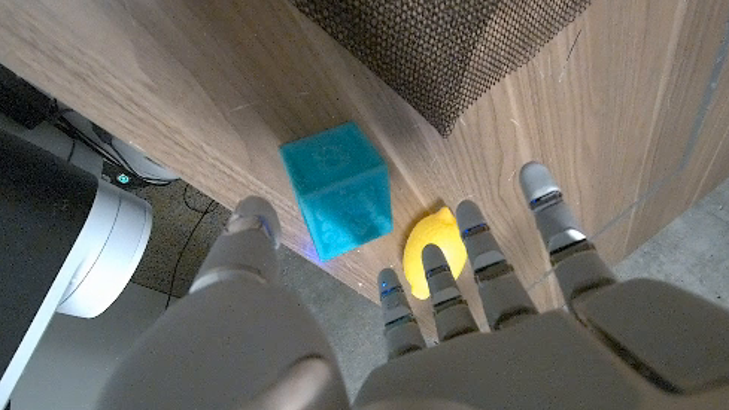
- distance the blue block seen at <334, 166> and the black netting seen at <442, 30>
Roughly is fine.
- ~109 millimetres
- To pick up the blue block, how wide is it across? Roughly is fine.
- ~56 millimetres
